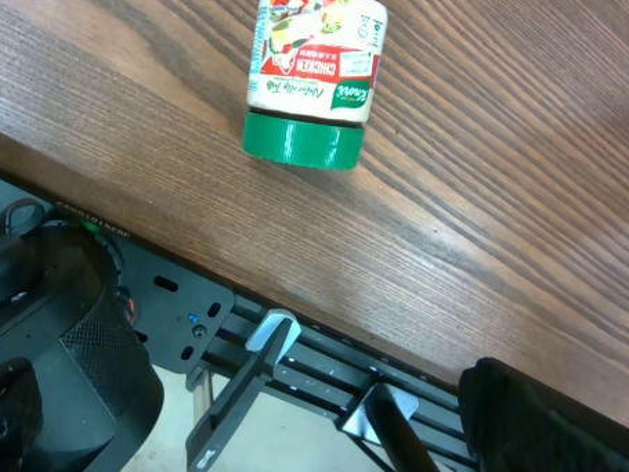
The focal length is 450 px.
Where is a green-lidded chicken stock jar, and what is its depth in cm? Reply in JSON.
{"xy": [321, 22], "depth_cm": 20.6}
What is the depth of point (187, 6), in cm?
25.5
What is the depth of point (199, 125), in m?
0.276
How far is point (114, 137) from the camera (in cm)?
27.0
